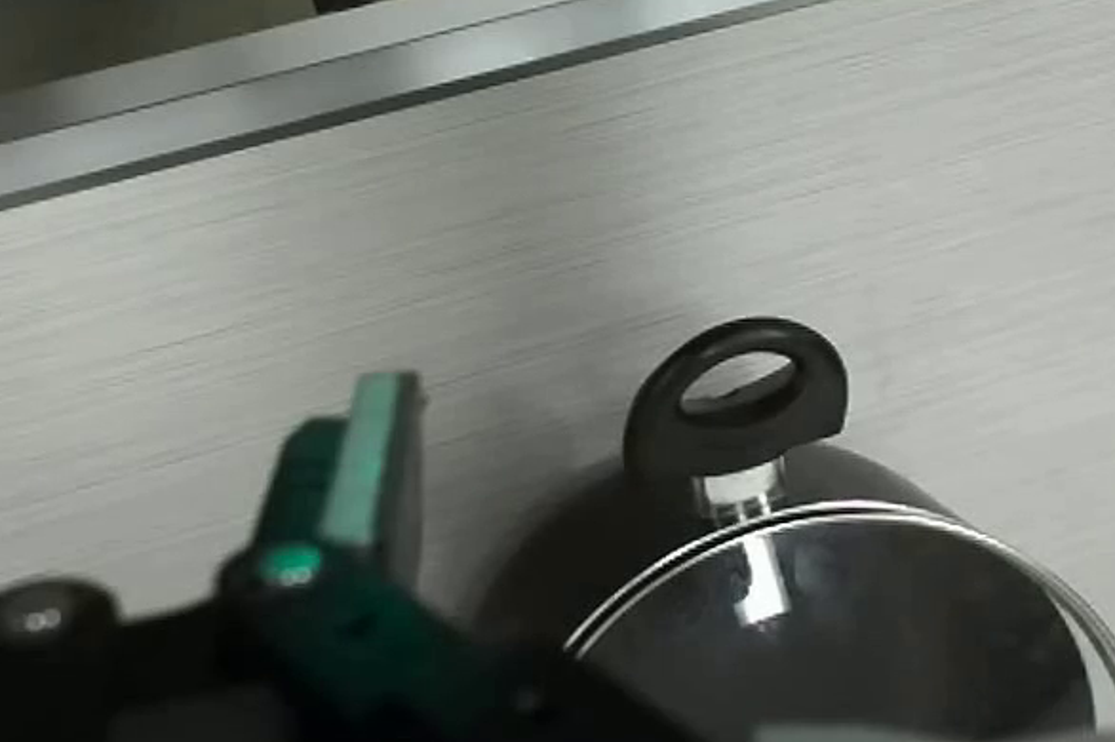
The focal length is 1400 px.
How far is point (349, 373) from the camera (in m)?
0.556
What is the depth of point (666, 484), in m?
0.554
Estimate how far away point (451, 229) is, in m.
0.554
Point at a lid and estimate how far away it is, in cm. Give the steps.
Pixel: (841, 615)
Endpoints: (573, 636), (1092, 613)
Apparent size = sqrt((1092 - 573)^2 + (636 - 613)^2) = 520 px
Physical size: about 18.9 cm
Distance = focal length * physical size / apparent size = 1400 * 18.9 / 520 = 50.9 cm
